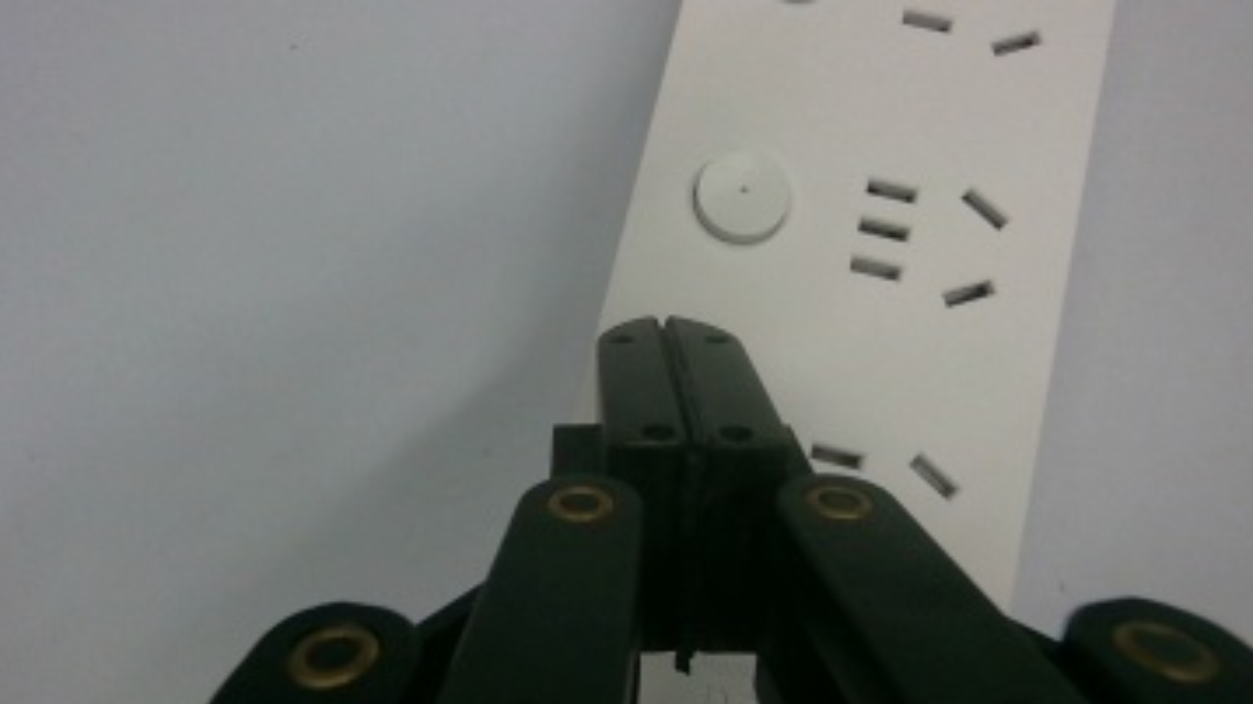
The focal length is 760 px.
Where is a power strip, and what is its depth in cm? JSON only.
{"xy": [852, 218], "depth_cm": 11.6}
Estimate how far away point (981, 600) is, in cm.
6.3
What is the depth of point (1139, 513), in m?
0.138
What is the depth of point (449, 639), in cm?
6.9
